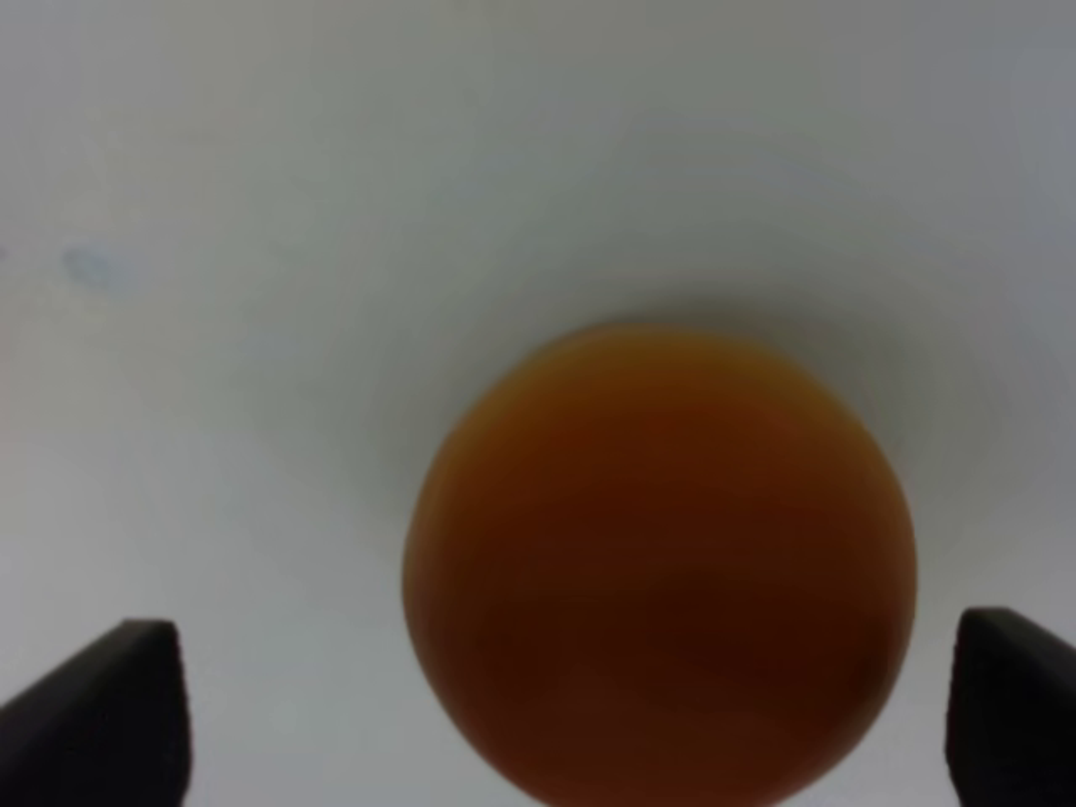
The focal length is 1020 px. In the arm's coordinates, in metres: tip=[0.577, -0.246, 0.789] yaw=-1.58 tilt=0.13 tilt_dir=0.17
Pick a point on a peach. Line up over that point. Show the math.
Peach: at (661, 564)
Where the gripper would land: (558, 588)
Error right in the image ≈ 0.013 m
Error up in the image ≈ 0.004 m
Image right, in the arm's axes = (cos(yaw), sin(yaw)) = (cos(-1.58), sin(-1.58)) = (-0.009, -1.000)
Image up, in the arm's axes = (-sin(yaw), cos(yaw)) = (1.000, -0.009)
Move = error right × image right + error up × image up = 0.013 × (-0.009, -1.000) + 0.004 × (1.000, -0.009) = (0.004, -0.013) m
Target = tip + move = (0.577, -0.246) + (0.004, -0.013) = (0.581, -0.259) m
Length of the move = √(0.004² + (-0.013)²) = 0.014 m
Lined up before the move (within 0.02 m)? 0.014 < 0.02, so yes
